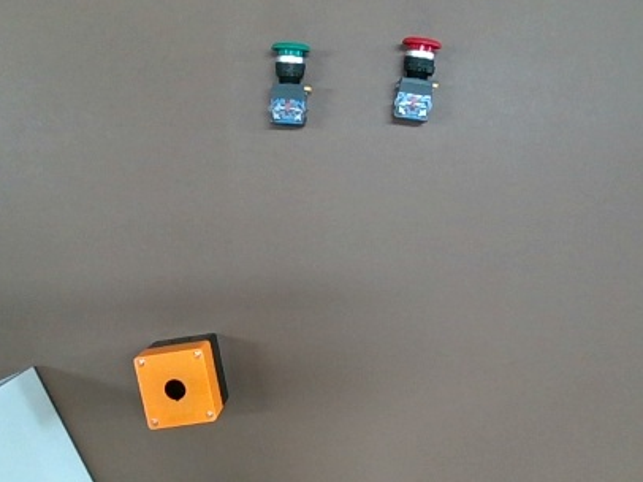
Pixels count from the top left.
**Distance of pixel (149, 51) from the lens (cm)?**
64.6 centimeters

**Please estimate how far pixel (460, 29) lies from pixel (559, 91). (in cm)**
11.8 centimeters

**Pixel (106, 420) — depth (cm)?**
69.6 centimeters

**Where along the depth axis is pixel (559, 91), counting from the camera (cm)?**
61.9 centimeters

